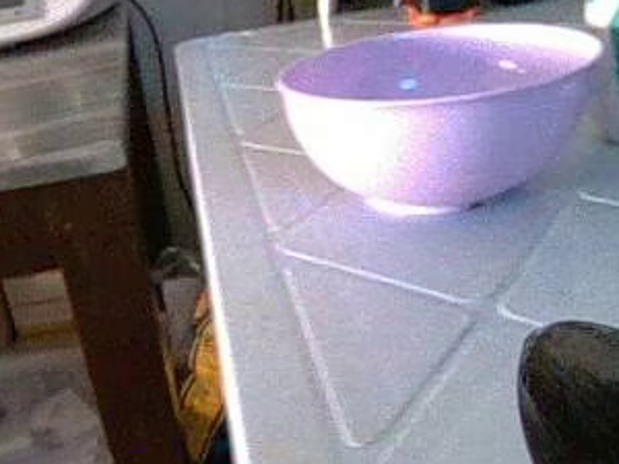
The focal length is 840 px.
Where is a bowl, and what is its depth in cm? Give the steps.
Pixel: (438, 108)
Endpoints: (297, 139), (589, 97)
Apparent span = sqrt((589 - 297)^2 + (139 - 97)^2) = 295 px
Real span ≈ 11.9 cm
Distance = focal length * real span / apparent span = 840 * 11.9 / 295 = 33.9 cm
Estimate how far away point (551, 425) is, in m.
0.093
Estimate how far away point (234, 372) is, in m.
0.284
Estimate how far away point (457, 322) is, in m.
0.290
